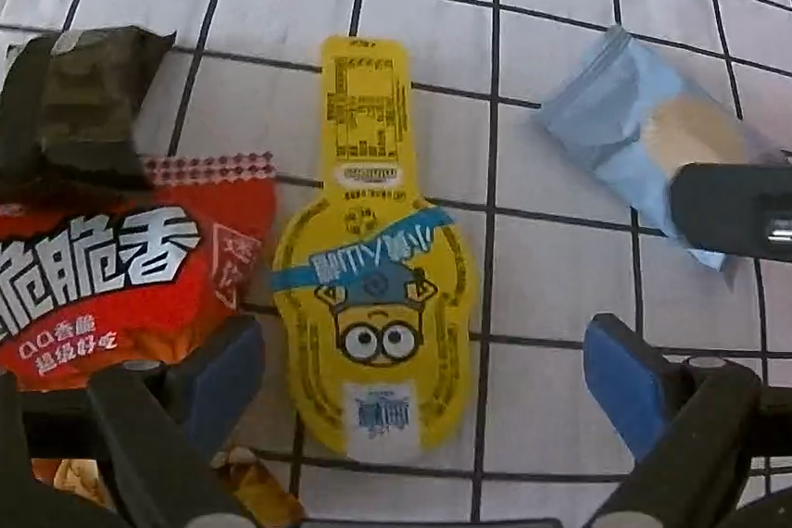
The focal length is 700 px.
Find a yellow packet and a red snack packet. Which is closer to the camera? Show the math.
Yellow packet: pixel (373, 273), depth ≈ 17.8 cm
Red snack packet: pixel (54, 295), depth ≈ 14.3 cm
Depths: 14.3 < 17.8
Answer: red snack packet
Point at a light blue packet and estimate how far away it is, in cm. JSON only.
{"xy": [599, 110], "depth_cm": 21.8}
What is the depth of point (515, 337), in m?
0.189
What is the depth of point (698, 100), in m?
0.225
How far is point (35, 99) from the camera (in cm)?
14.9
